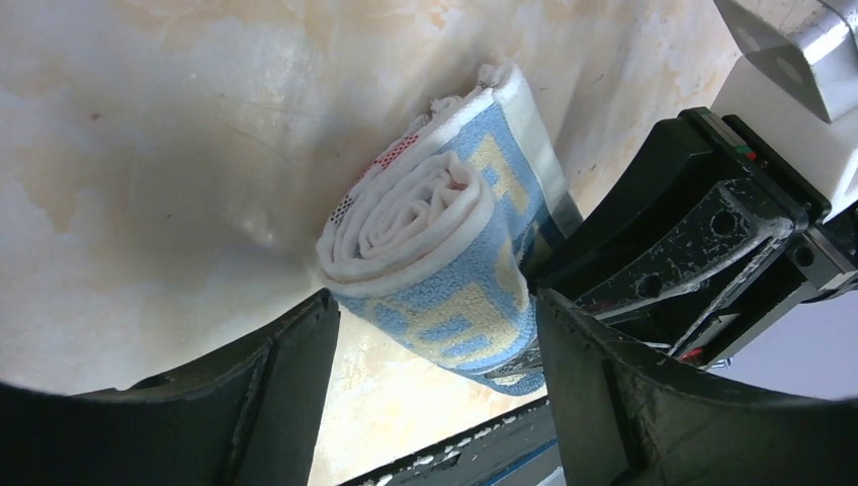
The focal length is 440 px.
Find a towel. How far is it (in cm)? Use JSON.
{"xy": [454, 215], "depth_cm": 12.7}
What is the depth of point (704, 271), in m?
0.140
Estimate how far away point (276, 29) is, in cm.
11.3
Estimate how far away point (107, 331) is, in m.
0.116
